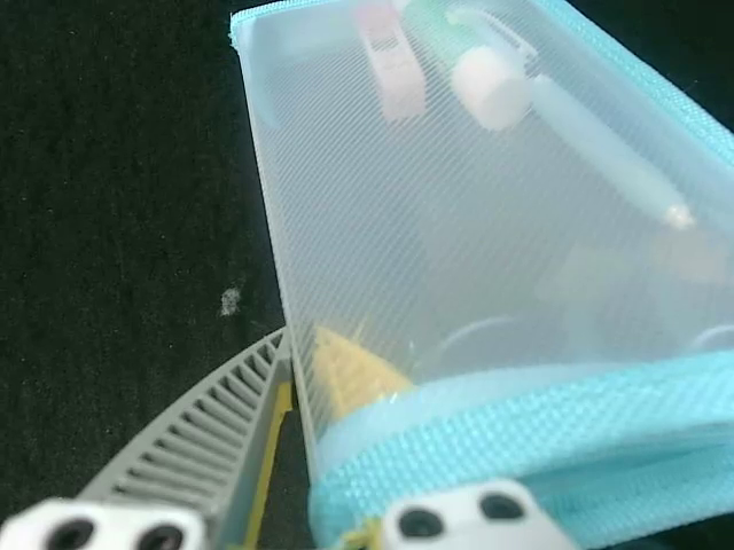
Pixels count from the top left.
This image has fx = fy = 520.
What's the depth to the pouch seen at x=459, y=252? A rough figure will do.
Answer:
Roughly 7 in.
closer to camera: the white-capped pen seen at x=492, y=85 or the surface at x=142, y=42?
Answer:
the white-capped pen seen at x=492, y=85
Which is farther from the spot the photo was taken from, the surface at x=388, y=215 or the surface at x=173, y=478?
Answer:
The surface at x=388, y=215 is further away.
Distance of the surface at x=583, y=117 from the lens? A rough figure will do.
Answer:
About 8 in from the camera.
